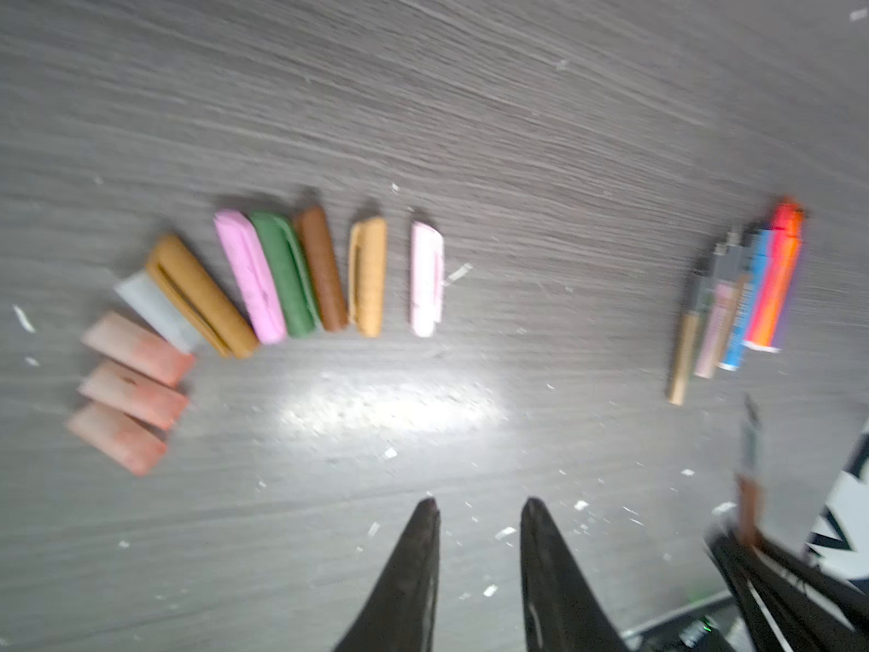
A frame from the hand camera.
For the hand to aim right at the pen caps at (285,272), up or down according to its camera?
Up.
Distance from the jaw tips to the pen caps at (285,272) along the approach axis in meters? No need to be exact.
About 0.10 m.
